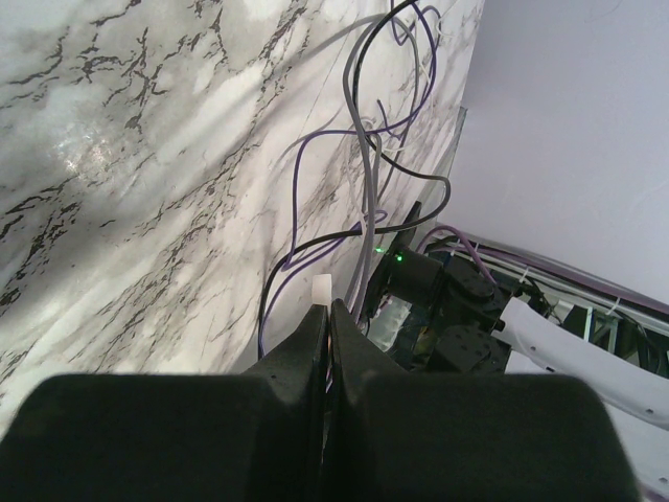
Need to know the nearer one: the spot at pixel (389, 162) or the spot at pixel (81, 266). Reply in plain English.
Going with the spot at pixel (81, 266).
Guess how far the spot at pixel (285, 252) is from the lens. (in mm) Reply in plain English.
Maybe 237mm.
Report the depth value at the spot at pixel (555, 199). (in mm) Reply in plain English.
The spot at pixel (555, 199) sits about 686mm away.
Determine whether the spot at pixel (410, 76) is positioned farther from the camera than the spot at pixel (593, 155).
No
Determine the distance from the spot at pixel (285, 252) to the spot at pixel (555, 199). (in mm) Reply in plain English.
Looks like 609mm.
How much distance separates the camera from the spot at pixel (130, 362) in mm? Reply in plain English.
Looks like 149mm.
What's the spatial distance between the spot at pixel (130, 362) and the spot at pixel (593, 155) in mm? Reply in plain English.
Just about 677mm.
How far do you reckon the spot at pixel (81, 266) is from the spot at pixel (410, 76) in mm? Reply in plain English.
About 283mm, straight-line.
